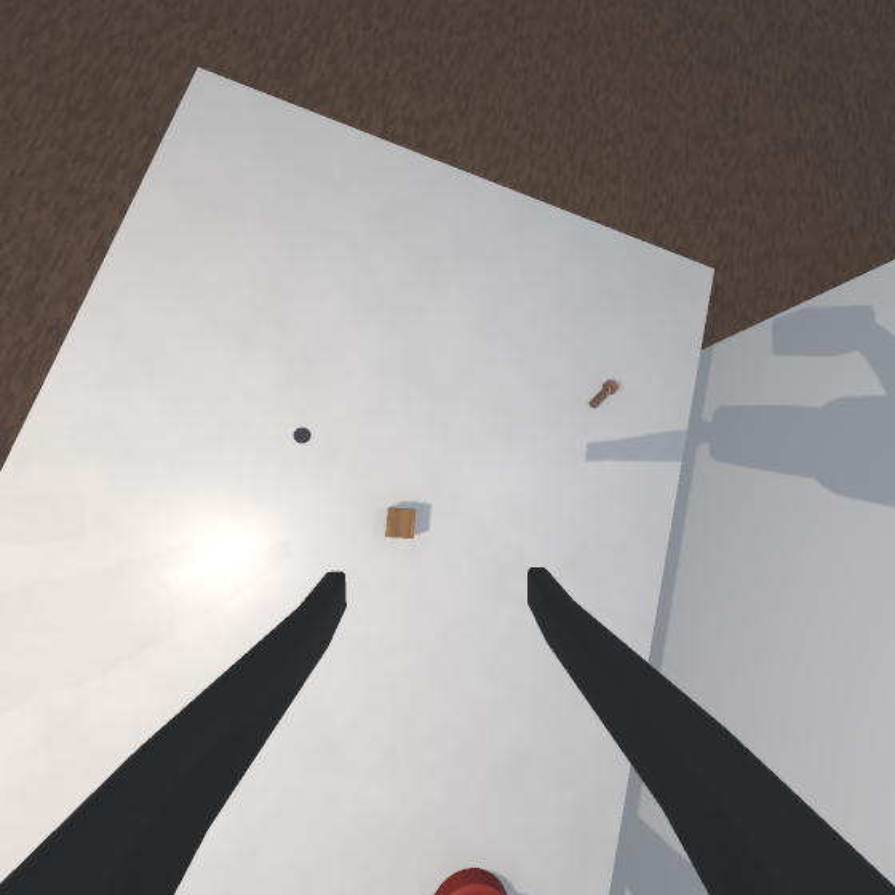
1. How far left/right must the TCP travel to sit in line with the coin, in millimeters? Just the number. Use signs: + is right.
-155
2. Is my end effector aligned on the cube inside 50 mm? Return a boolean.
false
3. Report the horizontal and vertical correction that brings the gripper in line with the bolt. [millimeters] Just the number. Positive means right and up.
[219, 85]
